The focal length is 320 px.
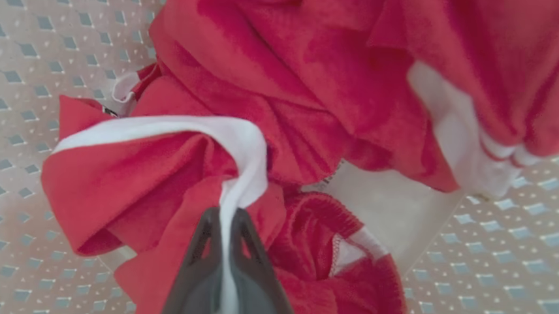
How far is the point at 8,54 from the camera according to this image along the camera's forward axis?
0.107 meters

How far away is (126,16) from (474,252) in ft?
0.640

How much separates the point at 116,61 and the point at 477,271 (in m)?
0.197

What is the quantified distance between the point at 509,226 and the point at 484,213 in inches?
0.59

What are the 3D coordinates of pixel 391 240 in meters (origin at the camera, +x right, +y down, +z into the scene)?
(0.062, 0.047, 0.187)

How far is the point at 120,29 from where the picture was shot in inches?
5.86

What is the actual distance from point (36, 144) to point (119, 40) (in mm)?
66

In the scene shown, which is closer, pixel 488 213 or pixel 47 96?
pixel 47 96

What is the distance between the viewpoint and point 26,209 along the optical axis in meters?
0.151

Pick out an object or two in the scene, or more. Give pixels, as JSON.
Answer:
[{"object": "red clothing", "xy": [181, 167]}]

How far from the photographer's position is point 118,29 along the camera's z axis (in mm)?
148

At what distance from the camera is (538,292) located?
11.9 cm

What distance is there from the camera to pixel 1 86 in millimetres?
110

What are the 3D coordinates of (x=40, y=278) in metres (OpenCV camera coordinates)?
(-0.133, 0.068, 0.156)

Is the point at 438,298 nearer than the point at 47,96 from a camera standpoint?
No

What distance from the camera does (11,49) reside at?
10.7 centimetres

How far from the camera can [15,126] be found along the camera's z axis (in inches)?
4.91
